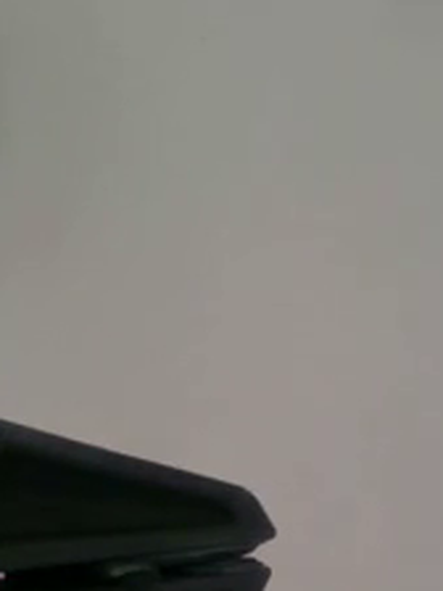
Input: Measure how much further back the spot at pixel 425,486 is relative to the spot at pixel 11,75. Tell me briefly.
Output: Around 14.5 cm deeper.
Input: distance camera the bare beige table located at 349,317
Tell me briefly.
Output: About 45.7 cm.
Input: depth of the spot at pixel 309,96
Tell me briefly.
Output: Roughly 45.4 cm from the viewpoint.
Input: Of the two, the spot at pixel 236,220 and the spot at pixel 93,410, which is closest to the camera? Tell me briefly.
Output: The spot at pixel 93,410.
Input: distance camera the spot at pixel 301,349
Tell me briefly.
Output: 43.0 cm.
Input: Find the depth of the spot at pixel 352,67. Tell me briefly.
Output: Roughly 48.0 cm.
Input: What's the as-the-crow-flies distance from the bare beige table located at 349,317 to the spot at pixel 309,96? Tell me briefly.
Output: Around 10.9 cm, point to point.
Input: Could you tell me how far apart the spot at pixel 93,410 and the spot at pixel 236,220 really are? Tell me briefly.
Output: Roughly 11.8 cm in a straight line.
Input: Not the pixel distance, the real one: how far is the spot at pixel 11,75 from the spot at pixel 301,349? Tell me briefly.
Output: About 18.0 cm apart.
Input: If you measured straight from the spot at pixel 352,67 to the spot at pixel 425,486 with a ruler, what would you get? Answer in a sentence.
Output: It's about 22.8 cm.
